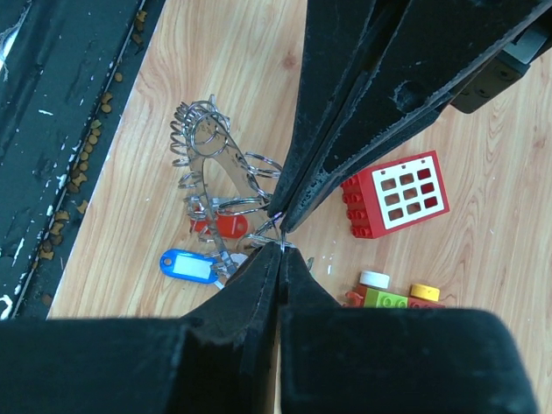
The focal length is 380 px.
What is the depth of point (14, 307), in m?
0.262
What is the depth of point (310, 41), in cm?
10.0
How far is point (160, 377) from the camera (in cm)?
3.3
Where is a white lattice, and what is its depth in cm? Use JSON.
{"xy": [407, 183], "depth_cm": 35.8}
